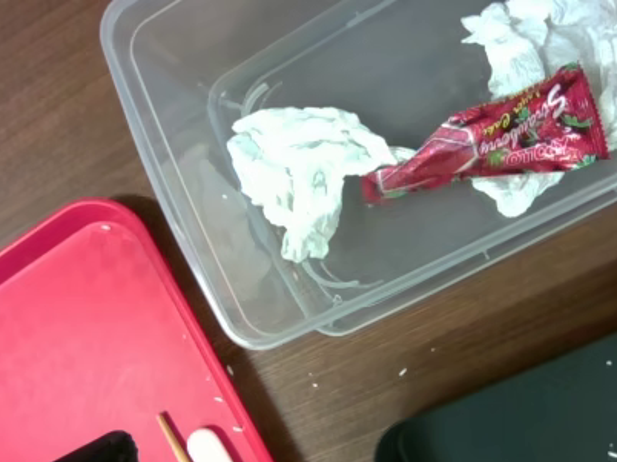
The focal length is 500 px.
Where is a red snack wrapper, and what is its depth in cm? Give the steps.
Location: (528, 132)
Edge pixels: (364, 191), (595, 109)
Size in pixels = sqrt((595 - 364)^2 + (191 - 109)^2) = 245 px
Physical size ≈ 13.3 cm
Depth = focal length * physical size / size in pixels = 500 * 13.3 / 245 = 27.1 cm
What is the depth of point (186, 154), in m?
0.26
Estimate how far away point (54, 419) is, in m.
0.35
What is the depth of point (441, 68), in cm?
31.1
